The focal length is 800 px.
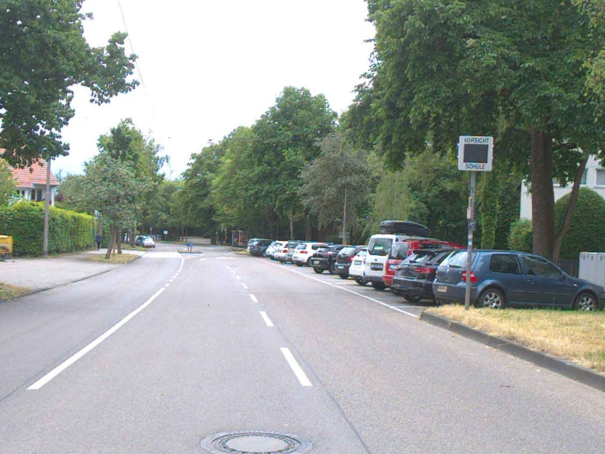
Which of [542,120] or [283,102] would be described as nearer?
[542,120]

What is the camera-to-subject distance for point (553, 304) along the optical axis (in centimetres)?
1849

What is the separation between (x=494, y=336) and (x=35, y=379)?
7002mm

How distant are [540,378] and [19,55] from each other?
1523cm

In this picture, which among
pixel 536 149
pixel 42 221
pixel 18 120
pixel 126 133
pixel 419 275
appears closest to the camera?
pixel 419 275

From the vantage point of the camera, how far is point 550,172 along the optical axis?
24.4 metres

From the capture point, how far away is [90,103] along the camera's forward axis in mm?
20192

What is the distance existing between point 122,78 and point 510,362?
39.3 ft

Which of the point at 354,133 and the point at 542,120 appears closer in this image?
the point at 542,120

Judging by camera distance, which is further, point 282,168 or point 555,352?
point 282,168

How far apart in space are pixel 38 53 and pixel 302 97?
187 ft

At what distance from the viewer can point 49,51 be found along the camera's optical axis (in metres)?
17.5

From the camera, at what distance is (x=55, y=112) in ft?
75.9

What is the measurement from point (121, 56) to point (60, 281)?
10.9 meters

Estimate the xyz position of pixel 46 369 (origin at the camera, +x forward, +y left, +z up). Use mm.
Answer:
(9120, 2963, -1573)

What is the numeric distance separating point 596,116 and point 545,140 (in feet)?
16.1

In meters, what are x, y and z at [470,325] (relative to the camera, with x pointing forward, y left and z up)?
(13.54, -2.78, -1.56)

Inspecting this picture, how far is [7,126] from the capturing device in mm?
22853

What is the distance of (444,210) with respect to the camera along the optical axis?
62.8m

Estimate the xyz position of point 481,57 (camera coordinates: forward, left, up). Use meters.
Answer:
(20.51, -4.44, 4.04)

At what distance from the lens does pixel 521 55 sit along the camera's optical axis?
66.8ft

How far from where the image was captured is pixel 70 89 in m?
21.0

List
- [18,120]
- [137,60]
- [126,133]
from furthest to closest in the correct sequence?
1. [126,133]
2. [18,120]
3. [137,60]
